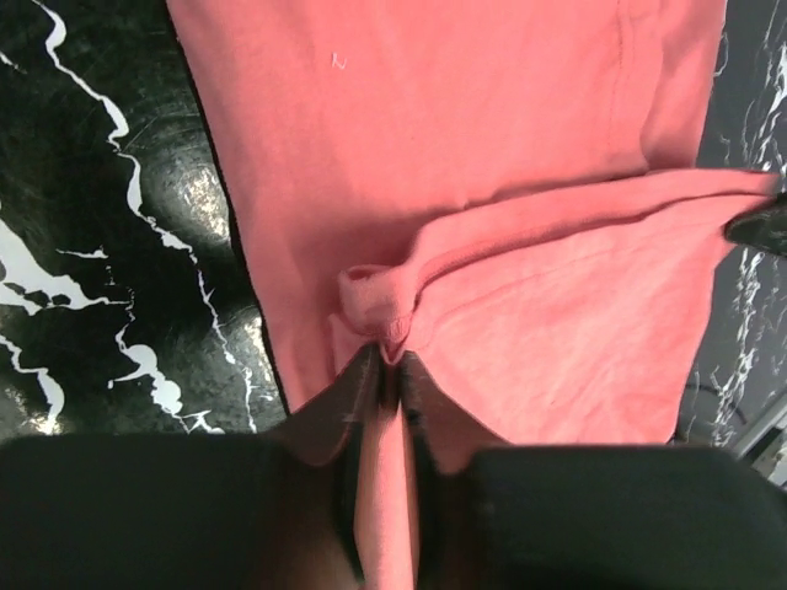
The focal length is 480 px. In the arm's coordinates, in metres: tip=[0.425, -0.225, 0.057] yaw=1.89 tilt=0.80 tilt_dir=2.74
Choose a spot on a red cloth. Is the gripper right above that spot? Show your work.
Red cloth: pixel (458, 183)
Spot straight below the gripper: (389, 361)
Error right in the picture ~ 0.049 m
Error up in the picture ~ 0.051 m
Picture right, in the arm's axes = (cos(yaw), sin(yaw)) = (cos(1.89), sin(1.89)) = (-0.314, 0.949)
Picture up, in the arm's axes = (-sin(yaw), cos(yaw)) = (-0.949, -0.314)
Move = error right * picture right + error up * picture up = 0.049 * (-0.314, 0.949) + 0.051 * (-0.949, -0.314) = (-0.064, 0.030) m
New position = tip + move = (0.425, -0.225) + (-0.064, 0.030) = (0.361, -0.195) m
Length of the move = sqrt((-0.064)**2 + 0.030**2) = 0.071 m
Lined up (within 0.02 m)? 0.071 >= 0.02, so no
